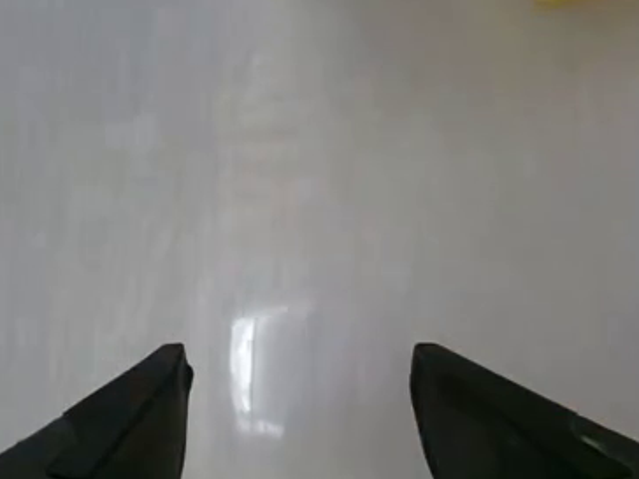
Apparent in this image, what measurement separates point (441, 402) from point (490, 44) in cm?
17.3

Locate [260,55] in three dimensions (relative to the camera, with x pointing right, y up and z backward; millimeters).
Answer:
(-25, 75, -236)

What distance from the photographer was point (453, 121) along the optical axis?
0.220 m

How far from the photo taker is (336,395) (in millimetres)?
195

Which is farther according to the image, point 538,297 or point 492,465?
point 538,297

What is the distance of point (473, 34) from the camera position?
9.05 inches

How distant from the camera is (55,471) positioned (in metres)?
0.057

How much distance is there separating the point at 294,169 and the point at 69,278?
3.88 inches

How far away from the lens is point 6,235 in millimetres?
223

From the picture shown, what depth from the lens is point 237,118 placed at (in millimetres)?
229

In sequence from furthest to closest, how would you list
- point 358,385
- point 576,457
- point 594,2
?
point 594,2 → point 358,385 → point 576,457

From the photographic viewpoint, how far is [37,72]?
0.245 meters

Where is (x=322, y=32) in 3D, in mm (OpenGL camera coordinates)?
(0, 83, -236)

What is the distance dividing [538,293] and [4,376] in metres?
0.199

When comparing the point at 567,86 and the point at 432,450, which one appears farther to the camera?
the point at 567,86

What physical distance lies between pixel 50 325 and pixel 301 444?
10.7 cm

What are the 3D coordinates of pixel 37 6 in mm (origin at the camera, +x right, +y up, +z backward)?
(-131, 109, -255)

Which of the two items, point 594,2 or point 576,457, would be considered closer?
point 576,457

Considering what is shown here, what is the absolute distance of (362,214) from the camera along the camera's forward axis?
0.213 meters

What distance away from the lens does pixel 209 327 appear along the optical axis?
20.5cm

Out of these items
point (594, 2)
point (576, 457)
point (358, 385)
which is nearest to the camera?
point (576, 457)

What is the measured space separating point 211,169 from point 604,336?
150 millimetres

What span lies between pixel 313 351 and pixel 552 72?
0.134 meters
